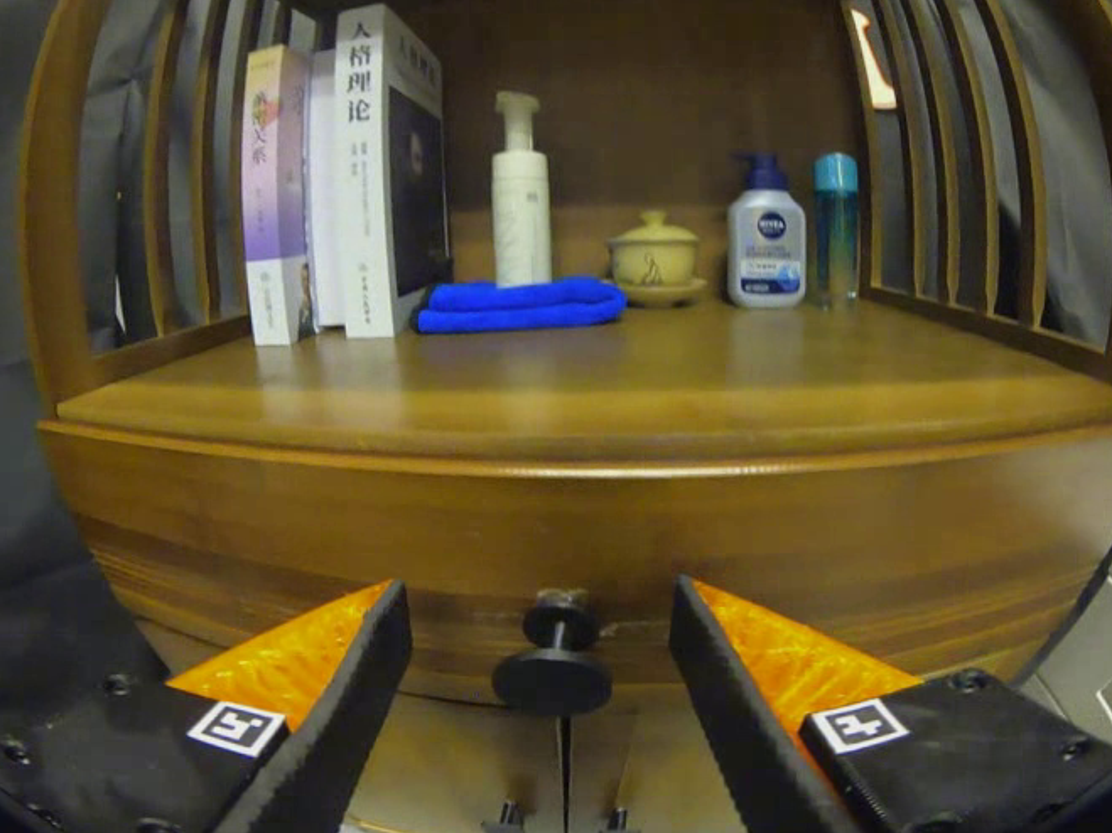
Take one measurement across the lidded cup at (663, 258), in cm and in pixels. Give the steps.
Actual span ~ 6.6 cm
Opposite edges: (610, 265), (697, 254)
Apparent span = sqrt((697 - 610)**2 + (265 - 254)**2) = 88 px
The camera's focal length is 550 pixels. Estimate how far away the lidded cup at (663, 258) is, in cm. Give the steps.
Distance from the camera = focal length * actual span / apparent span = 550 * 6.6 / 88 = 41.2 cm
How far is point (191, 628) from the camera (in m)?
0.20
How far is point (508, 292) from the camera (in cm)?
34.6
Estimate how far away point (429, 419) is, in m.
0.19
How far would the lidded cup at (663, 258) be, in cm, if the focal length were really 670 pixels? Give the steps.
Distance from the camera = focal length * actual span / apparent span = 670 * 6.6 / 88 = 50.2 cm
